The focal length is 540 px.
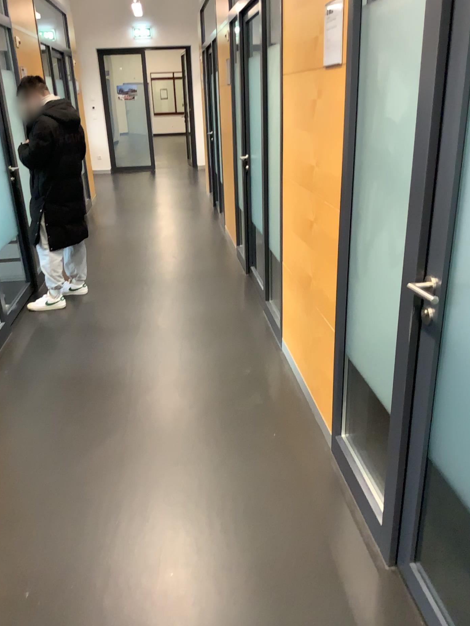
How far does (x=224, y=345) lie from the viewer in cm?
341

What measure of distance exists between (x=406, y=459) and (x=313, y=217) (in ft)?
3.82

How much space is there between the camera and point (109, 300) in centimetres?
425

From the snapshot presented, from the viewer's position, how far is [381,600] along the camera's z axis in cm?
167

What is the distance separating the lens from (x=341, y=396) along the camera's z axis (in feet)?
7.90

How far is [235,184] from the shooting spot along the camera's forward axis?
481 cm

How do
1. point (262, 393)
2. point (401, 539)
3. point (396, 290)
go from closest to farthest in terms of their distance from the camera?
point (396, 290), point (401, 539), point (262, 393)

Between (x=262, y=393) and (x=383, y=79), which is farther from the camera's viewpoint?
(x=262, y=393)

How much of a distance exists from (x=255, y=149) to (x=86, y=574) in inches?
124

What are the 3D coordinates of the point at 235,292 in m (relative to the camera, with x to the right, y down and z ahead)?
(0.00, -0.16, 4.30)

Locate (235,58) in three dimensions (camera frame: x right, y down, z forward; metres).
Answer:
(0.00, -2.10, 4.40)

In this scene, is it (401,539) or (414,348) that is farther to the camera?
(401,539)

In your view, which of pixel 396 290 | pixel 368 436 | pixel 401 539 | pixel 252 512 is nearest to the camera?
pixel 396 290

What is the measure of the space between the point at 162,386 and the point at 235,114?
2.68 metres

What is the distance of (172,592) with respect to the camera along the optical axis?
1.73 metres

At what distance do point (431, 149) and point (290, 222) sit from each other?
1.51 meters

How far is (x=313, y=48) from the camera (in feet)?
7.03

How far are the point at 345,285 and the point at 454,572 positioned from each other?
109 centimetres

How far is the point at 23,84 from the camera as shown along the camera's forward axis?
3.89 meters

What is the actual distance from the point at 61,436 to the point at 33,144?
7.55ft

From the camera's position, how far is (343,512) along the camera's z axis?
6.71 feet

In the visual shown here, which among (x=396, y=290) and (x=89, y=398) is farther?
(x=89, y=398)

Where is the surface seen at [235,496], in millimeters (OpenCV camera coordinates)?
(1, 733, 2137)
